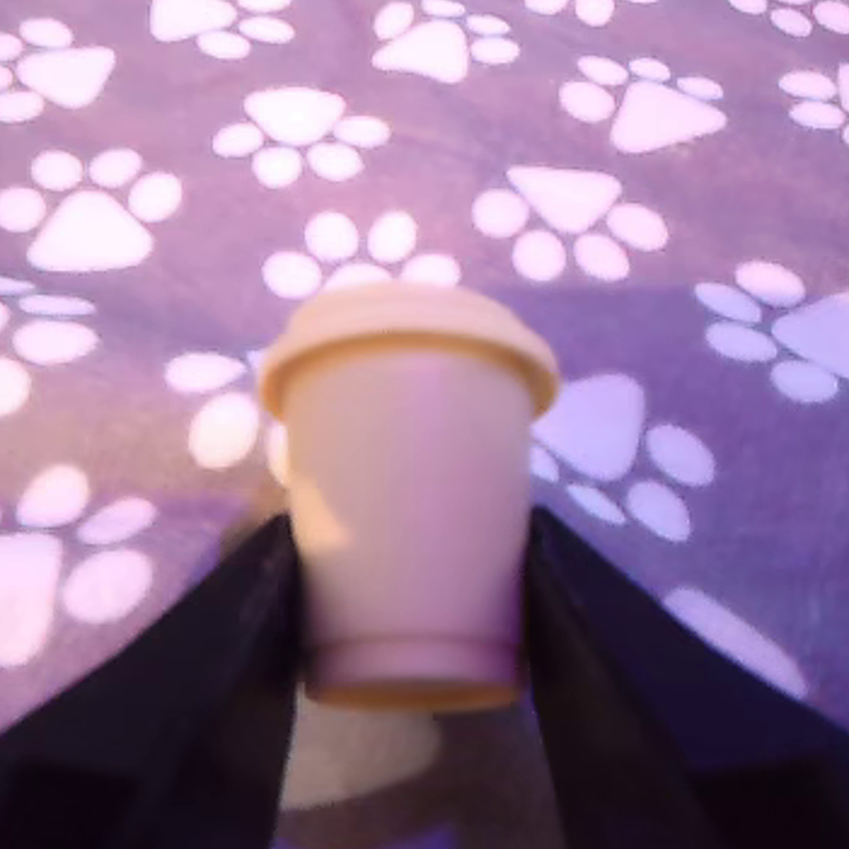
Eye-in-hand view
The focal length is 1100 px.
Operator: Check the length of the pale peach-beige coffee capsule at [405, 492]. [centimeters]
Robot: Approximately 4.4cm.
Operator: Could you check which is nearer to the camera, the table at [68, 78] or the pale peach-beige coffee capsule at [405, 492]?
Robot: Looks like the pale peach-beige coffee capsule.
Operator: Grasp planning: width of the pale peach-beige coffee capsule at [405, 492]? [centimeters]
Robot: Around 2.6cm, I'd say.
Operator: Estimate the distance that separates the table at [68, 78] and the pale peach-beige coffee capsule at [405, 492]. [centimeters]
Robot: approx 14.3cm
